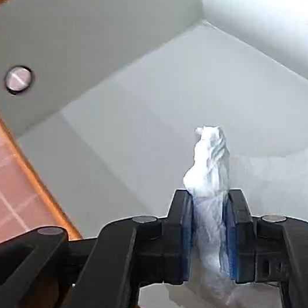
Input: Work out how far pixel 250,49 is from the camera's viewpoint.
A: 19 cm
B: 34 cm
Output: B
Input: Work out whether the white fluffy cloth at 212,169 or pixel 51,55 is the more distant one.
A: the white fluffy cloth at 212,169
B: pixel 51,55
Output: B
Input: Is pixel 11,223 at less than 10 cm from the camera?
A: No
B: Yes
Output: A
